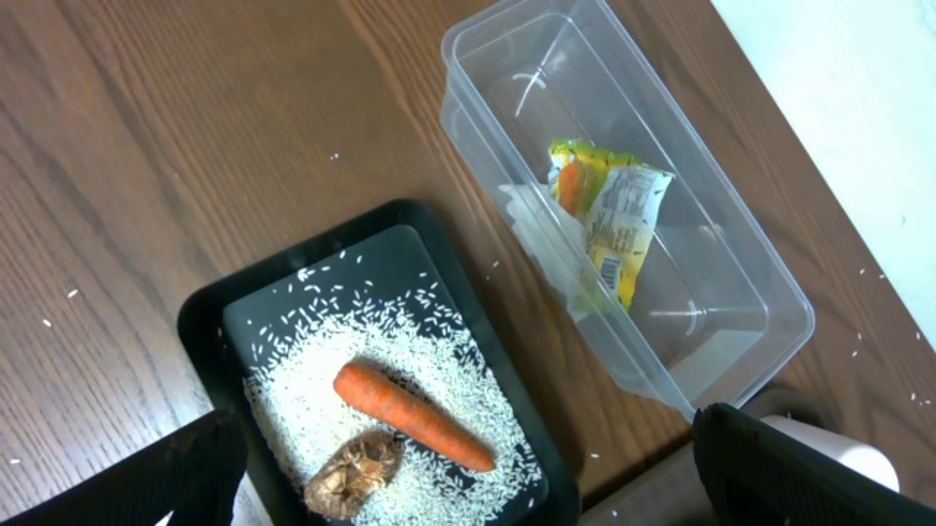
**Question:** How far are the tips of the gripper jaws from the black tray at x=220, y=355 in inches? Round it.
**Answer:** about 12 in

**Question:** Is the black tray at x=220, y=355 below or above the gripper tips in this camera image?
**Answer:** above

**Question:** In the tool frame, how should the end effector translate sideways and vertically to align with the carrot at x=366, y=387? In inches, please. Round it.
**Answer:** 3 in to the left and 6 in down

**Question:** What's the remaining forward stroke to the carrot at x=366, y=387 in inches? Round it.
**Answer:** about 7 in

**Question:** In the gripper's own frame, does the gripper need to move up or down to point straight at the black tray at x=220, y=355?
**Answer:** down

